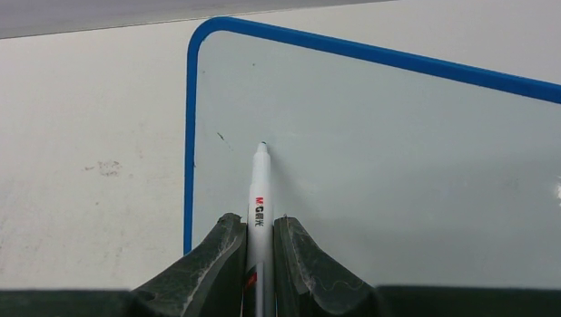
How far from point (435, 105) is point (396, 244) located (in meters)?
0.07

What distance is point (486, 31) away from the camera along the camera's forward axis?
42.3cm

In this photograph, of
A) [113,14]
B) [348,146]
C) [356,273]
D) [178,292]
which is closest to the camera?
[178,292]

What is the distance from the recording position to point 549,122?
14.2cm

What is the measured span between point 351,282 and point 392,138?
3.83 inches

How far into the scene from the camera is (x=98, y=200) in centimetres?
36.1

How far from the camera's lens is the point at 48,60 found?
47.6 cm

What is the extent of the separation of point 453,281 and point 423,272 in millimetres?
13

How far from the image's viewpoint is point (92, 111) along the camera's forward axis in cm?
42.2

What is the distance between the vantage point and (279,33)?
0.17 m

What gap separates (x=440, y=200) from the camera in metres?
0.17

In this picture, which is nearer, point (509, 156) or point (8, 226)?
point (509, 156)

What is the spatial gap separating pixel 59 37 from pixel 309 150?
45.5cm

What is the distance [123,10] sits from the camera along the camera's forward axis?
52.1 cm

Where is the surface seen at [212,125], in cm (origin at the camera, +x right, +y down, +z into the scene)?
(-3.5, -1.7, 20.3)

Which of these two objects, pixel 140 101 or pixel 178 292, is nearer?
pixel 178 292

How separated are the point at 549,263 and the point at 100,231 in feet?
1.07

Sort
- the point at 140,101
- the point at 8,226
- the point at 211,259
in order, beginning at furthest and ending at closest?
the point at 140,101, the point at 8,226, the point at 211,259

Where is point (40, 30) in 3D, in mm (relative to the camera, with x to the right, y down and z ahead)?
(-323, -173, 523)

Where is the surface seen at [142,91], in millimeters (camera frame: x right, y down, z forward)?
(-152, -73, 430)

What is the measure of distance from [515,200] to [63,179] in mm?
378

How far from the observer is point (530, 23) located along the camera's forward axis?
42.2 cm

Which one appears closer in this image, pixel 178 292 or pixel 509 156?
pixel 178 292
